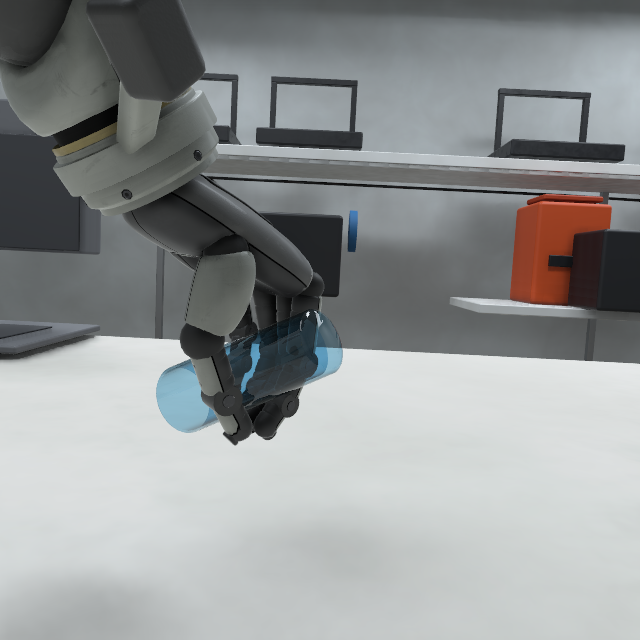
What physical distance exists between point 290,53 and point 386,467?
338.6 cm

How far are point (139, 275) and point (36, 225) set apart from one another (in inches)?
98.58

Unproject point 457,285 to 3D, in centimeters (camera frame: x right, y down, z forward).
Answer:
(85.7, -21.5, 345.8)

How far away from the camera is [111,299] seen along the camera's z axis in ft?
11.439

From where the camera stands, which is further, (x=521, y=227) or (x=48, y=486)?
(x=521, y=227)

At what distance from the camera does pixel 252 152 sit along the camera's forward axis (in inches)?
102.85

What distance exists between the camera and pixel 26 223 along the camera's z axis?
1041 millimetres

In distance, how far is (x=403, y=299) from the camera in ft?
11.381

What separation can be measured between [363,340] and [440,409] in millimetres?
2875

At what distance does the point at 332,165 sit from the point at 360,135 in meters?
0.217

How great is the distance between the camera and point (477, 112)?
336.0cm

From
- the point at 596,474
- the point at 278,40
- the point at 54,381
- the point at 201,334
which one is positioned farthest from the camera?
the point at 278,40

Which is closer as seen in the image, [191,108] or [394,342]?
[191,108]

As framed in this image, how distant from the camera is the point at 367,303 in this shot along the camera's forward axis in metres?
3.473

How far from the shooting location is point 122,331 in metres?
3.505

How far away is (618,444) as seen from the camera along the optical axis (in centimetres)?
52.4

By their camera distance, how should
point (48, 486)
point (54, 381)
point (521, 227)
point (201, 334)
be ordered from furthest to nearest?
point (521, 227) > point (54, 381) > point (48, 486) > point (201, 334)

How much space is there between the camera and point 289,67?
3346 millimetres

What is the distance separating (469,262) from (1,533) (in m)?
3.365

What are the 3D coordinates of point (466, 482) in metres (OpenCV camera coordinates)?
(0.108, 0.119, 0.408)

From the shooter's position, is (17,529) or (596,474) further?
(596,474)

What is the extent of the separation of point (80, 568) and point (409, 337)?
10.800 ft

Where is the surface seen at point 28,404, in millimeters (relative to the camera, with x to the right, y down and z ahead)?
(-293, 85, 558)
